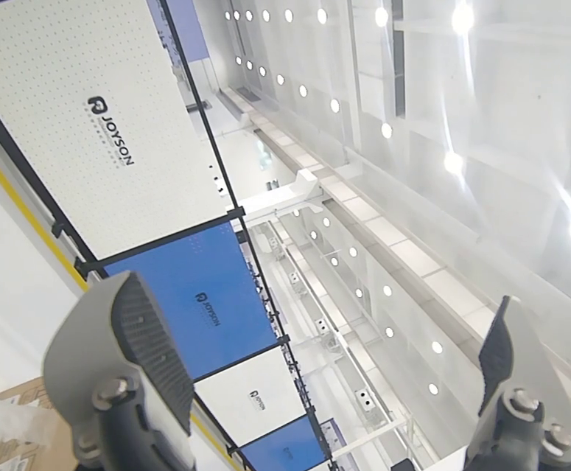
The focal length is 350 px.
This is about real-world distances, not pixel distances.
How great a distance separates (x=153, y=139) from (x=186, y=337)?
1713 millimetres

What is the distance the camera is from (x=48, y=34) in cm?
197.5

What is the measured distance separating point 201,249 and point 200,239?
8.4 cm

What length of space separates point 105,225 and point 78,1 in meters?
1.257

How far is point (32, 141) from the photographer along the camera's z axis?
7.130ft

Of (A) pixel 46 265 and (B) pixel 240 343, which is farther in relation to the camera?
(B) pixel 240 343

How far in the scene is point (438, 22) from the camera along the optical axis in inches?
304.37

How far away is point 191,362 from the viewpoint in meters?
3.332

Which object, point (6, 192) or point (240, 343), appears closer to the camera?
point (6, 192)

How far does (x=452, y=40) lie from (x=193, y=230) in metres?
7.593

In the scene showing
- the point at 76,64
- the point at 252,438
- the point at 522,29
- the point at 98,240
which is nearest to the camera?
the point at 76,64

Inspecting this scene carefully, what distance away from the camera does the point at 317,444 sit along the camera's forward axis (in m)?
4.886

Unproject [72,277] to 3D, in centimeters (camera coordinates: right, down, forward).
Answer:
(-138.4, 27.4, 238.6)

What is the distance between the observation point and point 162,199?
254.3 cm

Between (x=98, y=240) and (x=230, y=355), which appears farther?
(x=230, y=355)

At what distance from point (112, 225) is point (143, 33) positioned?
1185 mm

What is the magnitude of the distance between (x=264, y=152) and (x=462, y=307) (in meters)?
10.117

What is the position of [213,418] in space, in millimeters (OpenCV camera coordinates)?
(-824, 2046, 3807)

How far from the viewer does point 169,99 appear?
2278mm

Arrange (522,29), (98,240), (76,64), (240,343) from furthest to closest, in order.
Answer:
(522,29), (240,343), (98,240), (76,64)

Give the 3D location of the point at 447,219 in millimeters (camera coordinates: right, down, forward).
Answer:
(4240, -450, 8968)

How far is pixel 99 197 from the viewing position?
2.420 meters

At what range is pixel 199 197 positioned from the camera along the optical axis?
2620 millimetres
